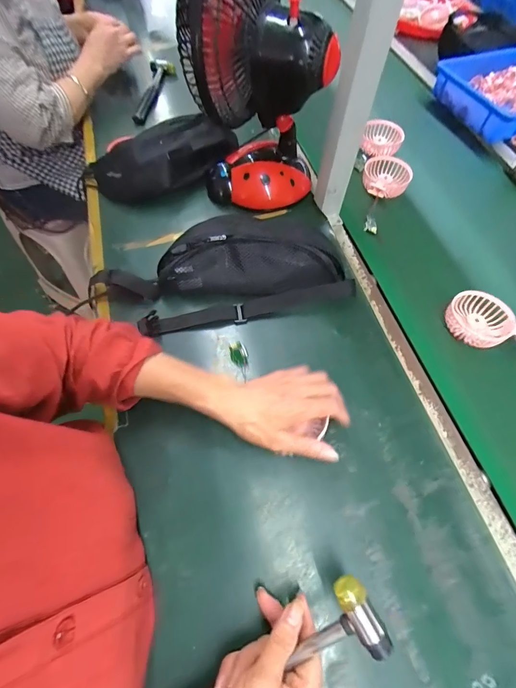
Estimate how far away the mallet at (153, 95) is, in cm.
78.3
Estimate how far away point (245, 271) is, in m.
0.45
